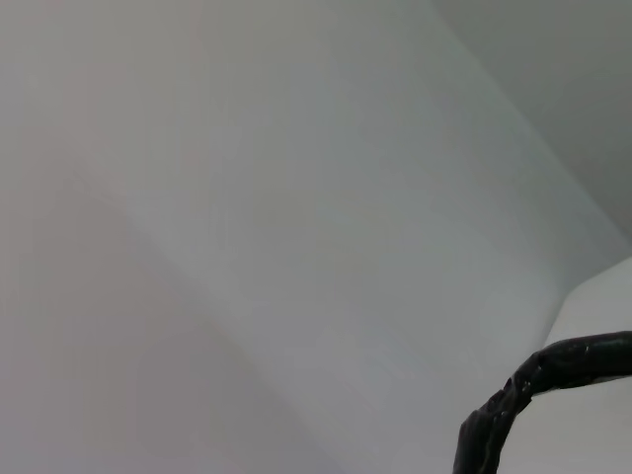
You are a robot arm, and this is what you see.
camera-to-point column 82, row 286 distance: 405 millimetres
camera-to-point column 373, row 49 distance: 714 millimetres
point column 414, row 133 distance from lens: 689 millimetres
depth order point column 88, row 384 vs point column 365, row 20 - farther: point column 365, row 20
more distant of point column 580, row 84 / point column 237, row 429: point column 580, row 84
